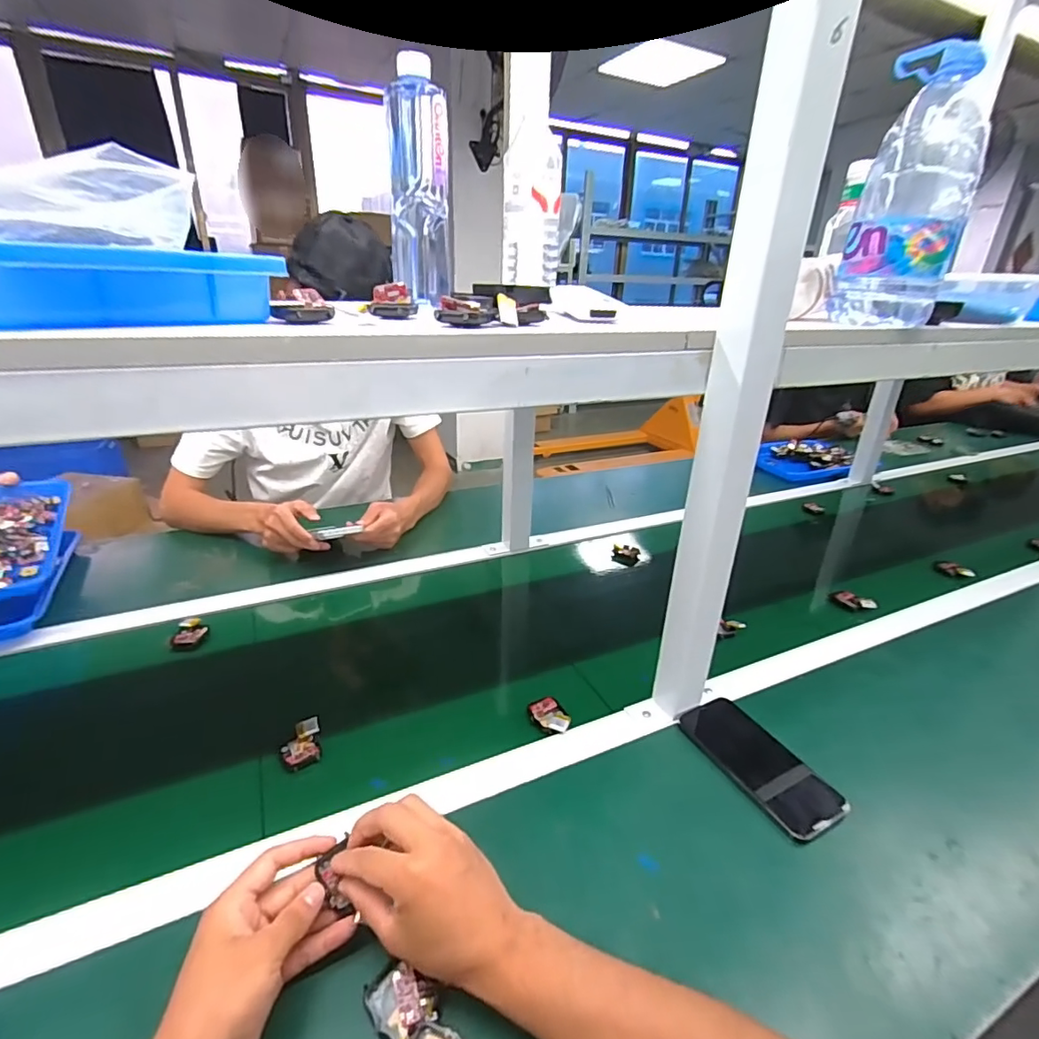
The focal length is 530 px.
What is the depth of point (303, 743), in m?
0.544
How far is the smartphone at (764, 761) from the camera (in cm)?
55.1
